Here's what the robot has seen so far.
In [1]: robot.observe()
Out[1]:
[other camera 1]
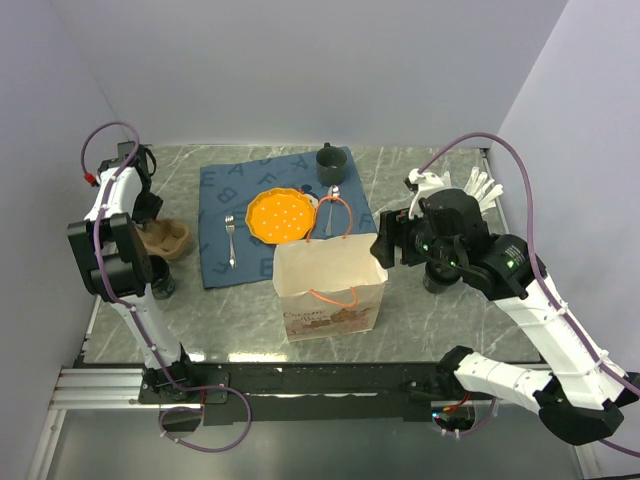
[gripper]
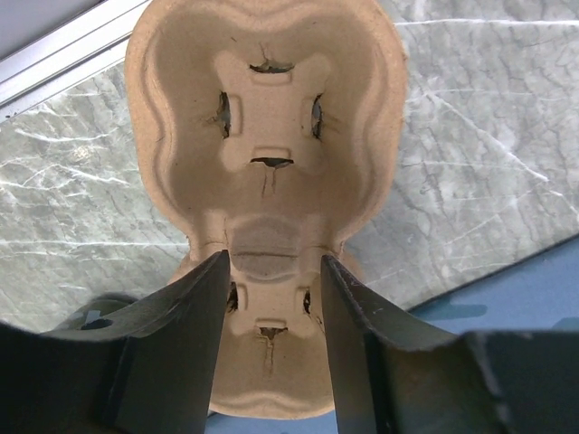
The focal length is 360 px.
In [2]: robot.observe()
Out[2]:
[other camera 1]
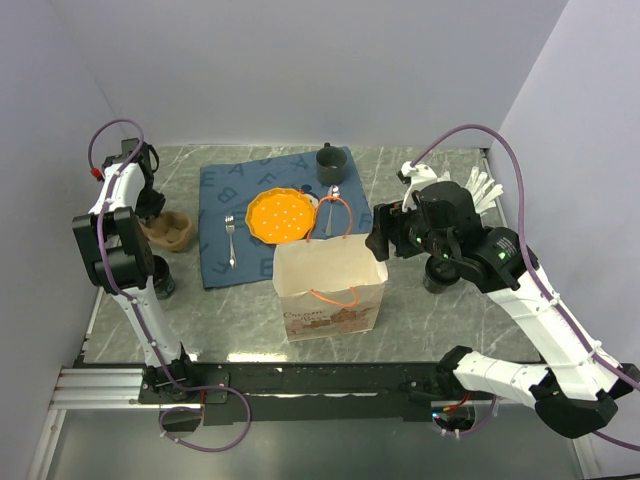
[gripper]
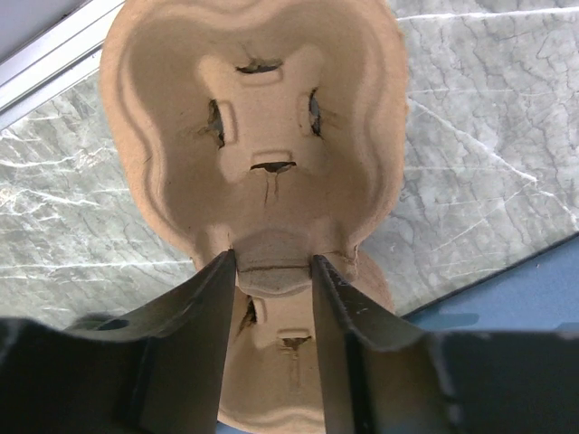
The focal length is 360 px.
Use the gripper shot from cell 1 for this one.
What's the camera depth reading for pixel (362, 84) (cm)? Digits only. 13.2
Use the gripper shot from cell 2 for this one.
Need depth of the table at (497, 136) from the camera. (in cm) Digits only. 18.9
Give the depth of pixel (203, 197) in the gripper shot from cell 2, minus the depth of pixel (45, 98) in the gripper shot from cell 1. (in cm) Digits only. -4.5
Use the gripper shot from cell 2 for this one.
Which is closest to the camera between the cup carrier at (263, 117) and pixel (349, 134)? pixel (349, 134)
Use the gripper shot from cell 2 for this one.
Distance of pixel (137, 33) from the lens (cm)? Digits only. 11.8
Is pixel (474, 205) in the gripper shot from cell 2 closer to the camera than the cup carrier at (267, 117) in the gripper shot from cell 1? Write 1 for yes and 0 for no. 0
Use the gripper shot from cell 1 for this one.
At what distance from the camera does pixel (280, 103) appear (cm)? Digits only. 16.2
